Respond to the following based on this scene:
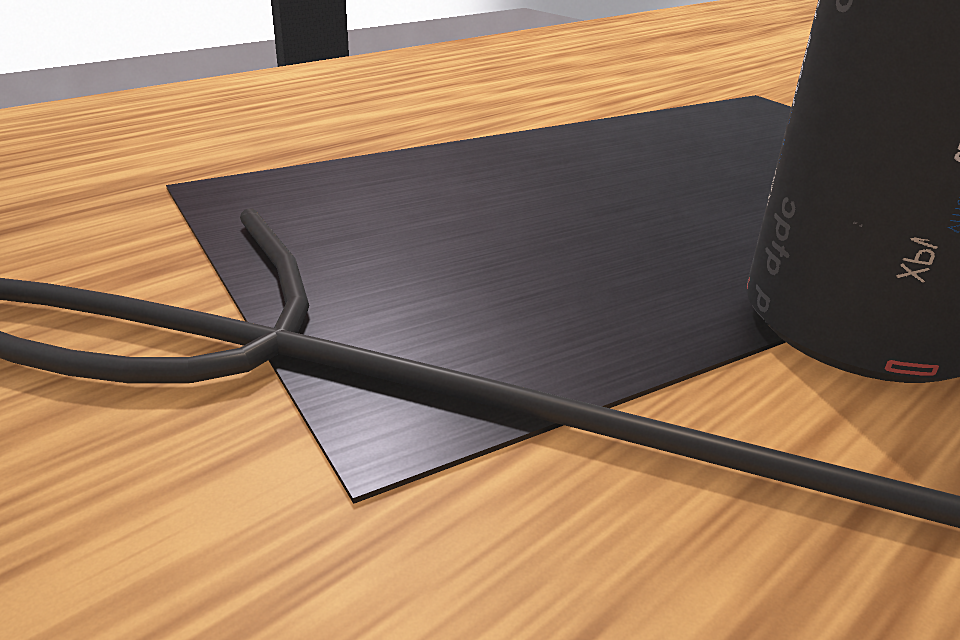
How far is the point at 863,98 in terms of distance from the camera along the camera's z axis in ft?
0.590

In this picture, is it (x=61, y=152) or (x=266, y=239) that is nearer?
(x=266, y=239)

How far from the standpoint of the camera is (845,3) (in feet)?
0.591

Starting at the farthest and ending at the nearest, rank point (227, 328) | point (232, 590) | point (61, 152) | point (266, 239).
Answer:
1. point (61, 152)
2. point (266, 239)
3. point (227, 328)
4. point (232, 590)

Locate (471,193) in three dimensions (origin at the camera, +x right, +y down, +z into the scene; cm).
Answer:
(-0.4, -5.4, 31.7)

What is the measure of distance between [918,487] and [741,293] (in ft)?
0.322

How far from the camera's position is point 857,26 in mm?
177

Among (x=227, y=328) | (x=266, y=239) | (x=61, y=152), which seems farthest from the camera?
(x=61, y=152)

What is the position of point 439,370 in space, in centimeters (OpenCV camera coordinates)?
(-1.1, 1.3, 19.5)

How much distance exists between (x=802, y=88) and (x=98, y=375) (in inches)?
7.92

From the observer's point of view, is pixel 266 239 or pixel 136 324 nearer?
pixel 136 324

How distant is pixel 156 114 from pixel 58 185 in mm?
103

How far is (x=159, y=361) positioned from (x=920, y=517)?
18.5cm

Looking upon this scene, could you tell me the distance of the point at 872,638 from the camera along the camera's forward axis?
141 mm

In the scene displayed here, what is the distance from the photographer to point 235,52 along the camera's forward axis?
14.868ft

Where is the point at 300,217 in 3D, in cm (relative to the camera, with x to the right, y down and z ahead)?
(-7.0, -4.0, 29.1)

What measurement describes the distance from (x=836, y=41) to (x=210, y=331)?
0.595 ft

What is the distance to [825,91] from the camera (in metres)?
0.190

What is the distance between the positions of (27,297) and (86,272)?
0.028 metres

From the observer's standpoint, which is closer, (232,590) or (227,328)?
(232,590)

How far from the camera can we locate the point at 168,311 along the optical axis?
216mm

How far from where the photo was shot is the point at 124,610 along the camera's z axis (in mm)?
141

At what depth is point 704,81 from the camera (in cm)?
50.4
